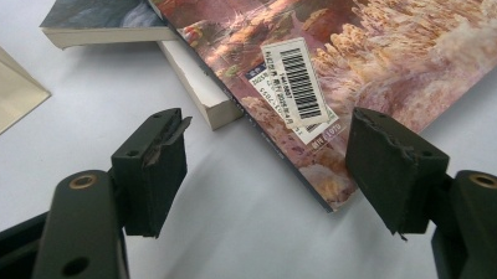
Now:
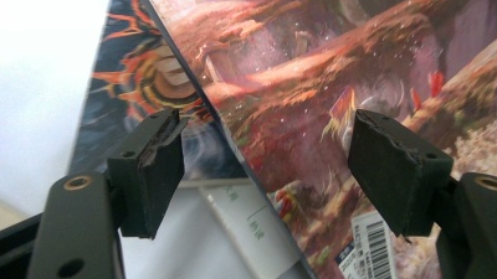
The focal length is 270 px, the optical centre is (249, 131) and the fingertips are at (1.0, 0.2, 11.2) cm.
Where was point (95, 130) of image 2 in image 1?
out of view
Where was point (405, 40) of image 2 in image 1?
out of view
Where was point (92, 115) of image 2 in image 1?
out of view
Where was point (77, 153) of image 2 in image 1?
[56, 9]
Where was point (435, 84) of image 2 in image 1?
out of view
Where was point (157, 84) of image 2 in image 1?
out of view
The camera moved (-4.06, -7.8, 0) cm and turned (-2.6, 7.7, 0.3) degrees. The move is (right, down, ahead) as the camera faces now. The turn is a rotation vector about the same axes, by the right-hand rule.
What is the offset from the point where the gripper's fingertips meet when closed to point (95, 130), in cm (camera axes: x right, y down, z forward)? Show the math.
In image 1: out of view, so can't triangulate
Depth by eye: about 12.6 cm
Right of the camera = (x - centre x) * depth / focal length = (95 - 249) * 12.6 / 270 = -7.2 cm
Down from the camera = (y - centre y) * depth / focal length = (130 - 131) * 12.6 / 270 = 0.0 cm
From the fingertips = (right, down, depth) - fingertips = (-7.2, 0.0, 12.6) - (1.0, 0.2, 11.2) = (-8.2, -0.2, 1.4) cm
Between the fingers? no
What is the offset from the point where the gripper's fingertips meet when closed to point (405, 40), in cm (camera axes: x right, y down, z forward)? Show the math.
In image 1: out of view, so can't triangulate
Depth by eye: about 11.7 cm
Right of the camera = (x - centre x) * depth / focal length = (405 - 249) * 11.7 / 270 = 6.8 cm
Down from the camera = (y - centre y) * depth / focal length = (40 - 131) * 11.7 / 270 = -3.9 cm
From the fingertips = (right, down, depth) - fingertips = (6.8, -3.9, 11.7) - (1.0, 0.2, 11.2) = (5.8, -4.1, 0.5) cm
Between the fingers? no
